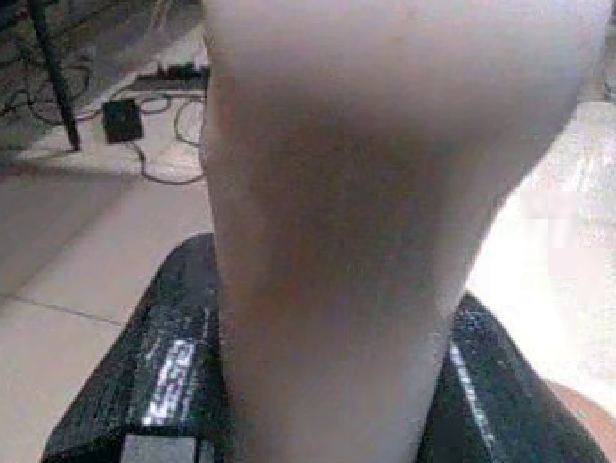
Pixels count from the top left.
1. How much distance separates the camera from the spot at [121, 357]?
Looks like 6.8 cm.
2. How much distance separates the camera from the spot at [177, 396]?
Looks like 6.1 cm.
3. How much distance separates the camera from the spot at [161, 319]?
Looks like 6.8 cm.
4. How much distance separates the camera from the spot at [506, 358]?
Looks like 7.2 cm.
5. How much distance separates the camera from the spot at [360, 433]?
Looks like 6.4 cm.
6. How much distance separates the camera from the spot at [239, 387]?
Looks like 6.5 cm.
